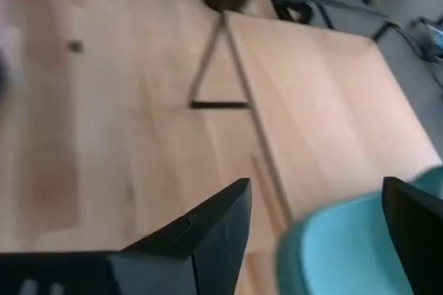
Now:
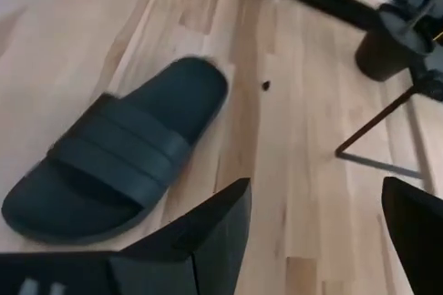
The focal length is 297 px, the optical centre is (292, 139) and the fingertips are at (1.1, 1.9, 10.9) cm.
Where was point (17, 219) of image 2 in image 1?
out of view
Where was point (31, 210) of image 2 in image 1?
out of view
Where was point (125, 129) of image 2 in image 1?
out of view
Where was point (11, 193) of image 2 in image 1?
out of view
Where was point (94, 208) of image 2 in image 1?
out of view
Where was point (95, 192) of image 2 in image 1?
out of view
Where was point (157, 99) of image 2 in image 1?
out of view
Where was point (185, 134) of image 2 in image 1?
out of view
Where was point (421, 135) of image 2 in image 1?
[239, 58]
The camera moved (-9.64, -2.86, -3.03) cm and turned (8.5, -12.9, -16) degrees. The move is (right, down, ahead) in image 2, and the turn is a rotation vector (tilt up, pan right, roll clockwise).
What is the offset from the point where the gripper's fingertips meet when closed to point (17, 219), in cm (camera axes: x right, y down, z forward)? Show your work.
Same point in image 1: out of view, so can't triangulate
Estimated depth ≈ 21.7 cm
Right of the camera ≈ -20.3 cm
Down from the camera ≈ 5.9 cm
From the fingertips = (right, down, depth) − fingertips = (-20.3, 5.9, 21.7) − (1.1, 1.9, 10.9) = (-21.4, 4.0, 10.8) cm
If I closed now, would that point be between the fingertips? no
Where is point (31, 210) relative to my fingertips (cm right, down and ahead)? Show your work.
Same point in image 1: out of view, so can't triangulate
Estimated depth ≈ 22.3 cm
Right of the camera ≈ -19.9 cm
Down from the camera ≈ 5.4 cm
From the fingertips = (right, down, depth) − fingertips = (-19.9, 5.4, 22.3) − (1.1, 1.9, 10.9) = (-21.0, 3.5, 11.4) cm
If I closed now, would that point be between the fingertips? no
